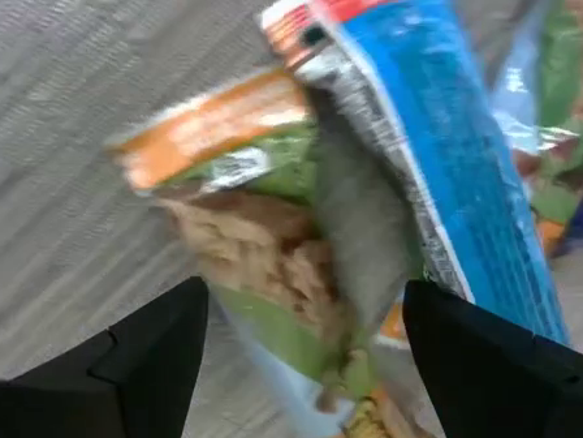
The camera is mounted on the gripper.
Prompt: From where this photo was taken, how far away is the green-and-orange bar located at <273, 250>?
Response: The depth is 9.0 centimetres.

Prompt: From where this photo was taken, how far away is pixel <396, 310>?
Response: The depth is 12.8 centimetres.

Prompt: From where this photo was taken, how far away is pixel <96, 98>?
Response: The depth is 9.2 centimetres.

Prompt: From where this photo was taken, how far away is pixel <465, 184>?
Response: The depth is 9.0 centimetres.

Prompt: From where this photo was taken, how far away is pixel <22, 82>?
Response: The depth is 8.6 centimetres.

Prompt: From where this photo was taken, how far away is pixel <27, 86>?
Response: The depth is 8.7 centimetres.

